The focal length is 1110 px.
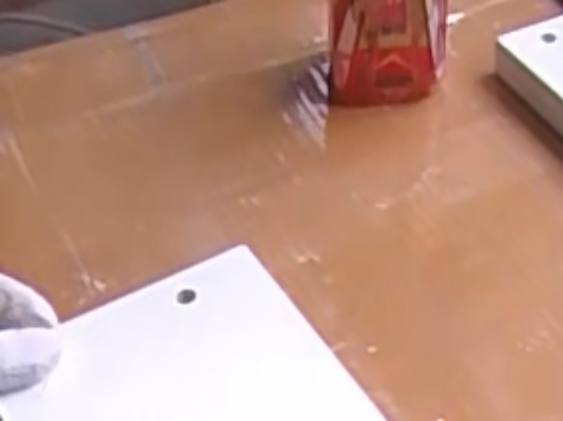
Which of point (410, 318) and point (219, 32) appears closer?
point (410, 318)

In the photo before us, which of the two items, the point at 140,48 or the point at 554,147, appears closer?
the point at 554,147

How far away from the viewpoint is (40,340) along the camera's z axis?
1.611 ft

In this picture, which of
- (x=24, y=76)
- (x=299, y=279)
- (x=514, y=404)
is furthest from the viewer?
(x=24, y=76)

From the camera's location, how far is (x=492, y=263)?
54.2 cm

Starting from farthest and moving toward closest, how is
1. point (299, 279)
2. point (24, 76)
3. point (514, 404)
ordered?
point (24, 76) → point (299, 279) → point (514, 404)

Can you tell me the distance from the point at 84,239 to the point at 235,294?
0.326 ft

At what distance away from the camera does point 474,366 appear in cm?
49.6

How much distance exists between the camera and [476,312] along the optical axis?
1.703 ft

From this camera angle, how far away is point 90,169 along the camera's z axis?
0.599m

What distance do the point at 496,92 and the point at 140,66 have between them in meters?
0.216

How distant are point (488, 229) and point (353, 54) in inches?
5.26

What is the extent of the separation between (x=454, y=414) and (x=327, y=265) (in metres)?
0.106

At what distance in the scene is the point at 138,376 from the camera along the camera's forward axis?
502 millimetres

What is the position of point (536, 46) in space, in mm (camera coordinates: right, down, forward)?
(148, -95, 635)

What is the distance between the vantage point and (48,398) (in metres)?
0.490

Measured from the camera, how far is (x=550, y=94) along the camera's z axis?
0.632m

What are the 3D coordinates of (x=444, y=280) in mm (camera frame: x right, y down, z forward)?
(79, 34, 539)

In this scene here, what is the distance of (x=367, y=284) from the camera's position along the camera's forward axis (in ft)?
1.781

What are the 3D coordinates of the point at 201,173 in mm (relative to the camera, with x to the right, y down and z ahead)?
(-41, -19, 587)

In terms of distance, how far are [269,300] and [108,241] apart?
0.098m

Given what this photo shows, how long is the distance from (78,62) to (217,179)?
0.150m

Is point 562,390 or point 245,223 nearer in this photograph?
point 562,390
